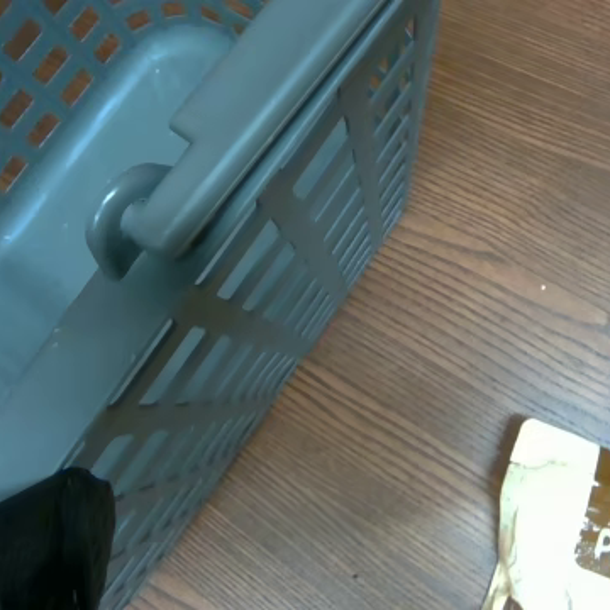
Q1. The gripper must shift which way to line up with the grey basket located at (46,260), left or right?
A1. Left

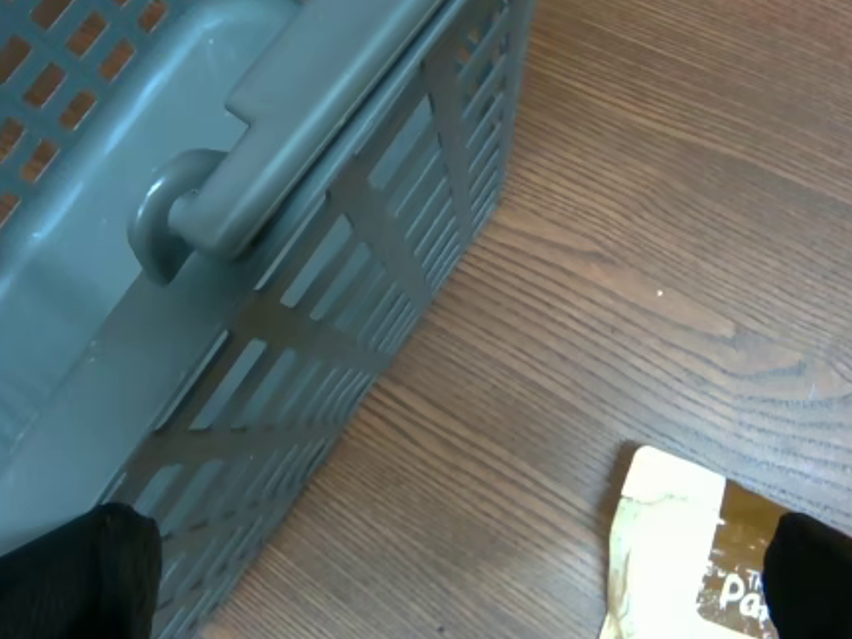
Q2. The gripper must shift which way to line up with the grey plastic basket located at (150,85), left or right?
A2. Left

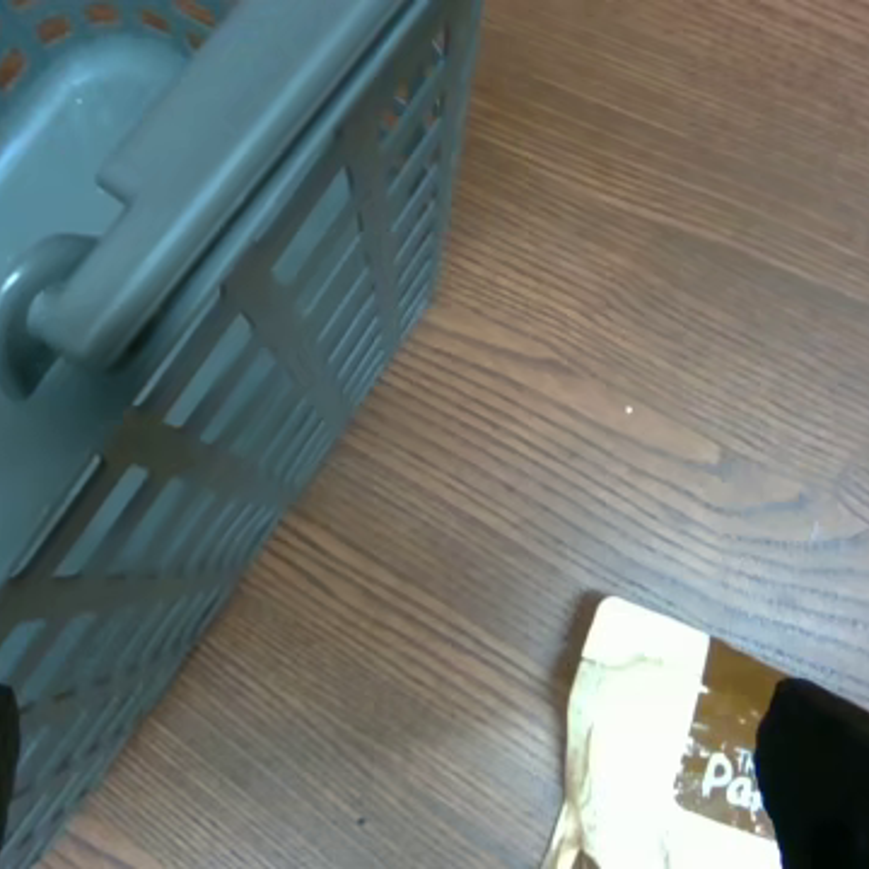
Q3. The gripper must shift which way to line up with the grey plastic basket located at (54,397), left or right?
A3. Left

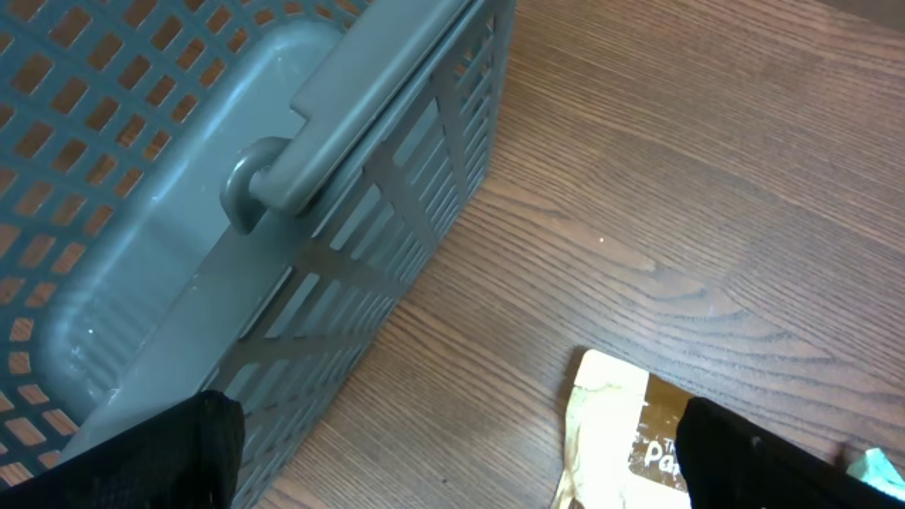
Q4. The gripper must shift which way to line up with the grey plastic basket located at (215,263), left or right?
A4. Left

